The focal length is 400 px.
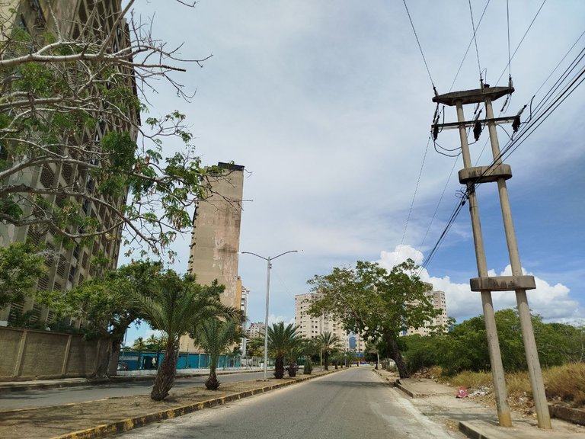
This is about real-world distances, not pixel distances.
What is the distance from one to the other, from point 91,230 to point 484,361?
2368cm

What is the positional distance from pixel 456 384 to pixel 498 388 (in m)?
14.9

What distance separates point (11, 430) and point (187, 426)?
11.1 feet

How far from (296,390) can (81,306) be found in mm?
14062

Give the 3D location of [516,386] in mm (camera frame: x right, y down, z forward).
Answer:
(7661, 5730, 13766)

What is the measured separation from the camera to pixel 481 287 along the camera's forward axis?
32.2 ft

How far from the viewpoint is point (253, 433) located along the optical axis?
8180 mm

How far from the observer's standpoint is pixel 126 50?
7445mm

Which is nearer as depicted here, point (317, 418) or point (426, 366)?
point (317, 418)

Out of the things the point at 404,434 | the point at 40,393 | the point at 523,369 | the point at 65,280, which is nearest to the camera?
the point at 404,434

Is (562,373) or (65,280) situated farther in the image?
(65,280)

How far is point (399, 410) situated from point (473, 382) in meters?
8.73

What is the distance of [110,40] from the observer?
6469mm

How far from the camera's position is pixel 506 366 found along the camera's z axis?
22.1m

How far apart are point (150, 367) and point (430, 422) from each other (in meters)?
35.9

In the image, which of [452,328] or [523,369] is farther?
[452,328]

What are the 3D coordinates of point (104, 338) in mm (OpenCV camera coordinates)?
(-12855, 8109, 27500)

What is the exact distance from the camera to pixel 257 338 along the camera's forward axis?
35.6m

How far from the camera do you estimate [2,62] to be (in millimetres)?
6355

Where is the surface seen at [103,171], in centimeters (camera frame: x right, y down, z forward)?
(-470, -119, 1002)

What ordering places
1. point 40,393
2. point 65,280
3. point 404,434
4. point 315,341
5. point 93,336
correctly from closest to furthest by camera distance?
point 404,434 → point 40,393 → point 93,336 → point 65,280 → point 315,341

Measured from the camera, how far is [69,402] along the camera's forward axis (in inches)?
506

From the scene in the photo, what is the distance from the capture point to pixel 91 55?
6859 millimetres
